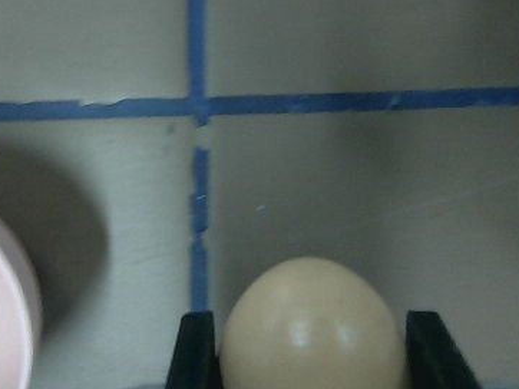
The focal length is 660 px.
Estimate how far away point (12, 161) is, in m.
0.359
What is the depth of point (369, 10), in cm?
35.1
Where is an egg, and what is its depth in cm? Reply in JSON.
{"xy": [313, 356], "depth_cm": 14.4}
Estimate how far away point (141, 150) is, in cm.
35.8
